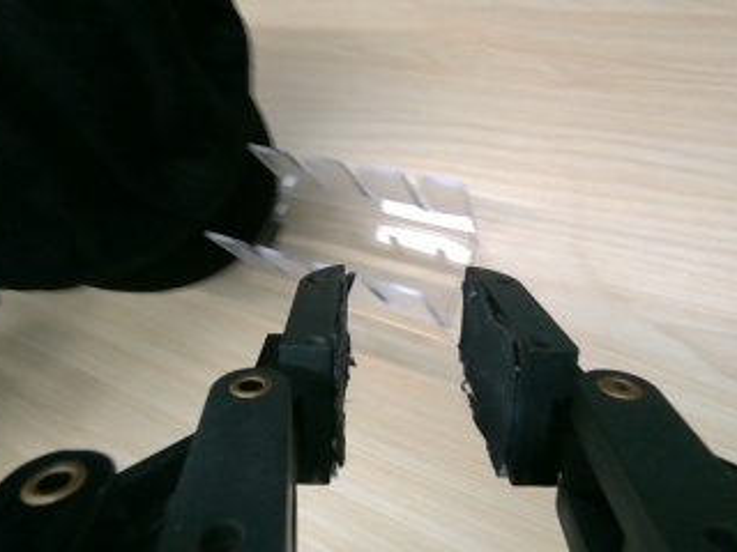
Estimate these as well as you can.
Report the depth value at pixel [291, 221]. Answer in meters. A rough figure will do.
Depth: 0.37 meters.
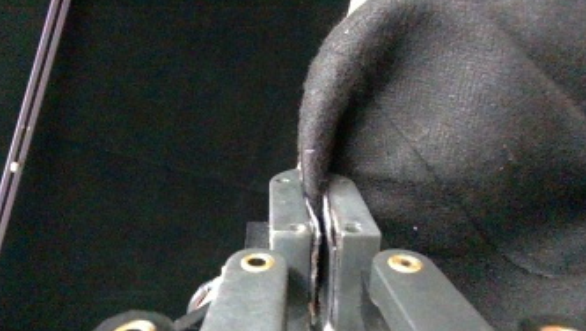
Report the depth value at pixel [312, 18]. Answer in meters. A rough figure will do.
Depth: 1.25 meters.
